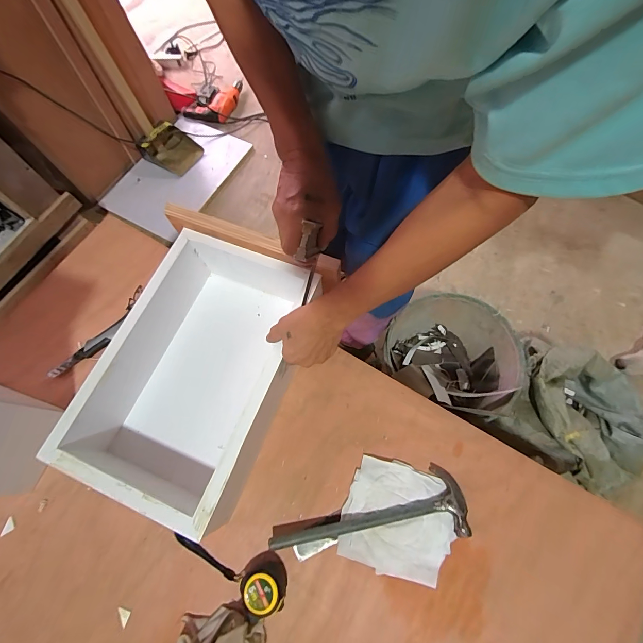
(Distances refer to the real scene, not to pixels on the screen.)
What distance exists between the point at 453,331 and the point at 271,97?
2.580 feet

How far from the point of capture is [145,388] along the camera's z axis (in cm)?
63.1

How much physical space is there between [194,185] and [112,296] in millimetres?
803

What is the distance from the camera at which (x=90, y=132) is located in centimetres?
128.4

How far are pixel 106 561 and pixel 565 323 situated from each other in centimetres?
133.1

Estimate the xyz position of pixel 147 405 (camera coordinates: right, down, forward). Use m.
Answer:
(-0.315, 0.151, 0.623)

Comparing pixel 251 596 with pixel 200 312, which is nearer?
pixel 251 596

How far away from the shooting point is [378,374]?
0.64 m

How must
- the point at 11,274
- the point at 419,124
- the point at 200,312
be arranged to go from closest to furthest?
the point at 419,124 < the point at 200,312 < the point at 11,274

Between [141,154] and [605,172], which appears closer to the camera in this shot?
[605,172]

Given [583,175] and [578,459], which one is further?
[578,459]

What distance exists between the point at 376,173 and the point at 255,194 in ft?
3.48

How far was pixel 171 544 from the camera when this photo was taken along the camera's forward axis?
55.6 cm

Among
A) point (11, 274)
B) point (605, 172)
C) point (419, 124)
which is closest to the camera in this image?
point (605, 172)

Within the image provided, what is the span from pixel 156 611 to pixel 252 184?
1.34 m

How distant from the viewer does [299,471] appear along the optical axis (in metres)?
0.59

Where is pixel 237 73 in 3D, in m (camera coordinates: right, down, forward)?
(-0.383, -1.125, 1.568)

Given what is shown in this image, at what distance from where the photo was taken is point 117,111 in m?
1.25

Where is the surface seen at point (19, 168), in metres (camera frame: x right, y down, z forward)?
(-0.848, -0.430, 0.970)

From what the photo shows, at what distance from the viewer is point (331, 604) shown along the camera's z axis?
51.3 centimetres

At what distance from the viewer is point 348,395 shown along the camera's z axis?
24.83 inches

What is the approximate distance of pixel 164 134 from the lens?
4.684 feet

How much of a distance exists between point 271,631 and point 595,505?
1.728ft
